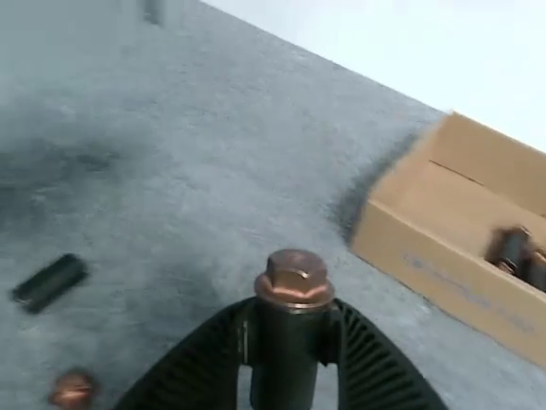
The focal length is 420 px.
Q1. open gripper how much for the loose sleeve seen at <49, 281>? Measure in inches.
A1. 0.7 in

Q2. Distance, the black sleeve seen at <286, 373> to the loose sleeve seen at <49, 281>? Measure in inches.
A2. 6.7 in

Q3. How far does the camera sit from the copper bolt? Measure in inches.
A3. 4.5 in

